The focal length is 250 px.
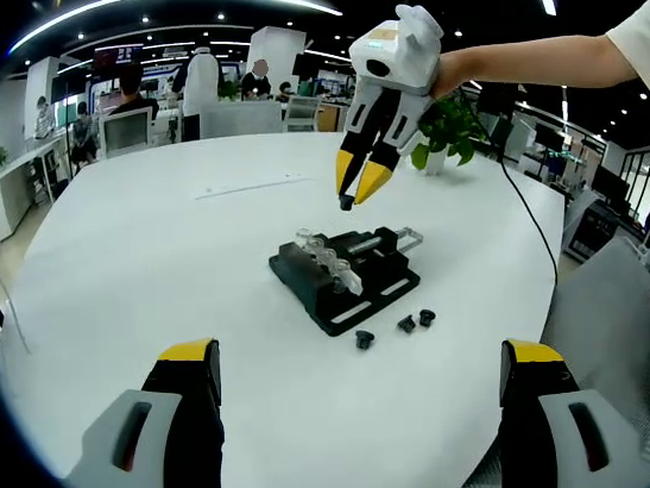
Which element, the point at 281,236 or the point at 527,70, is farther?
the point at 281,236

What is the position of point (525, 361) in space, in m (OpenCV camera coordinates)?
(0.076, 0.048, 0.067)

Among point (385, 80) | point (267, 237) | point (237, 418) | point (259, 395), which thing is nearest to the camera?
point (237, 418)

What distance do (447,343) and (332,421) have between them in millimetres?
146

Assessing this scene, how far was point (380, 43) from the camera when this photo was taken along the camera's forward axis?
0.509 ft

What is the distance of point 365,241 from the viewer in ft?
1.117

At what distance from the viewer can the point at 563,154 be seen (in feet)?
9.104

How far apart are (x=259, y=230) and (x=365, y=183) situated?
206 millimetres

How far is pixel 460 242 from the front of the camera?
0.411 metres

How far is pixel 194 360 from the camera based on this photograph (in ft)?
0.267

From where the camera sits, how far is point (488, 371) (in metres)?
0.194

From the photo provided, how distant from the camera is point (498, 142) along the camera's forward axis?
1450 millimetres

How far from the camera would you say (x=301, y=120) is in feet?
10.208

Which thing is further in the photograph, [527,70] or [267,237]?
[267,237]

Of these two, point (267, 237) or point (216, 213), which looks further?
point (216, 213)

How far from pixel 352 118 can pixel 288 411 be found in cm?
28.3

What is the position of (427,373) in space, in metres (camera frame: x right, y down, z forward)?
(0.092, 0.123, 0.200)

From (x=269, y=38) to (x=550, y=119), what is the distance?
6.596m

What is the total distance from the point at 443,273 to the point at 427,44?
0.965 ft

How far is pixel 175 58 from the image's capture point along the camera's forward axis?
3.700m

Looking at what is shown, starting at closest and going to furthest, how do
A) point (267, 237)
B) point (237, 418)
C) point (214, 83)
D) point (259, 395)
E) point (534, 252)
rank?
1. point (237, 418)
2. point (259, 395)
3. point (267, 237)
4. point (534, 252)
5. point (214, 83)

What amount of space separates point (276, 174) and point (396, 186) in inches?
12.22

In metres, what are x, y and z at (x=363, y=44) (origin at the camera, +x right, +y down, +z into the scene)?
(0.026, -0.170, 0.163)
